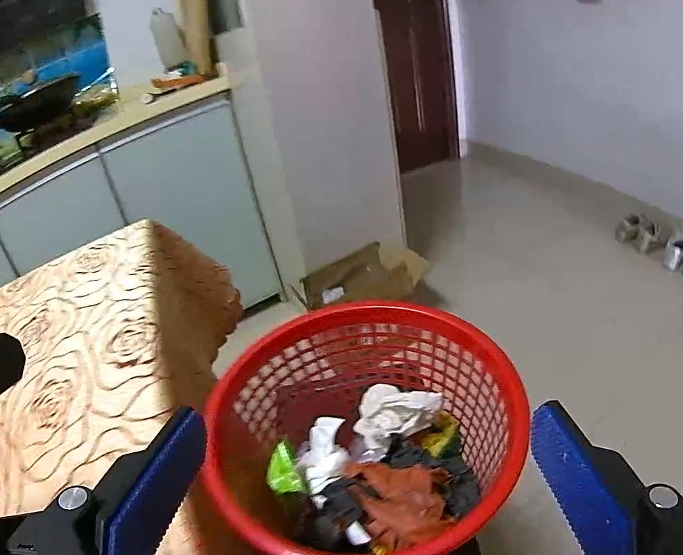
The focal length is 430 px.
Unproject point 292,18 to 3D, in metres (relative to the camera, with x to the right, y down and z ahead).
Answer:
(-0.115, -0.564, 0.804)

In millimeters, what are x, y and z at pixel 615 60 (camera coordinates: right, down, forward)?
(1095, -908, 1310)

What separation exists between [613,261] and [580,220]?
318 mm

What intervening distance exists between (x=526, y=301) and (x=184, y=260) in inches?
41.37

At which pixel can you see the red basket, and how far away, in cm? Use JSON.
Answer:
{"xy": [366, 325], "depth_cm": 33.3}

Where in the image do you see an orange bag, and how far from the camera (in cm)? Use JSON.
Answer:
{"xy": [404, 495], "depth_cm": 22.6}

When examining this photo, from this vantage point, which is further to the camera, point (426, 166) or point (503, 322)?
point (426, 166)

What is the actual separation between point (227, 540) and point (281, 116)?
0.864 metres

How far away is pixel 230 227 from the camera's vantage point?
124.6 cm

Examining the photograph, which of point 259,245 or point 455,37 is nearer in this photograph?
point 259,245

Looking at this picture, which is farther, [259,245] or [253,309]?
[253,309]

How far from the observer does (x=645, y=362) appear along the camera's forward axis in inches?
37.76

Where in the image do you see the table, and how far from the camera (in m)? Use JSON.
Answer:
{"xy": [96, 339], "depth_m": 0.349}

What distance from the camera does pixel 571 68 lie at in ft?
4.981

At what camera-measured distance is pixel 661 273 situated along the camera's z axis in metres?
1.227

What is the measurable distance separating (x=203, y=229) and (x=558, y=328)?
1.085m

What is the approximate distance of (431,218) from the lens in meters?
1.792

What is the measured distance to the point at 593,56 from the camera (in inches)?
54.93

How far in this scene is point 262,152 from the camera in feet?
3.401

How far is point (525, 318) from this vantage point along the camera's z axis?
120.3cm

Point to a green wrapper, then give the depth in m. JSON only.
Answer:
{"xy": [284, 467], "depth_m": 0.289}
